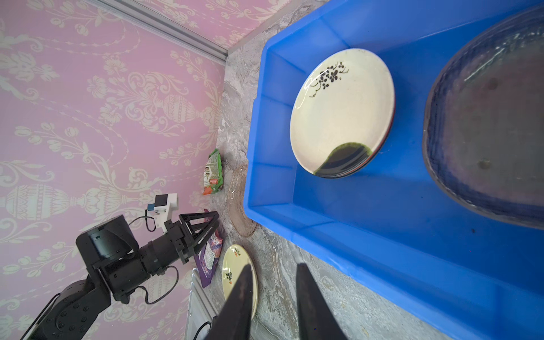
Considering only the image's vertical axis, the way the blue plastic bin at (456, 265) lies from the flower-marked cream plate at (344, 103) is down.
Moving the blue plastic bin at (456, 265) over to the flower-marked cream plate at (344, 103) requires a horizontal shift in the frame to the left.
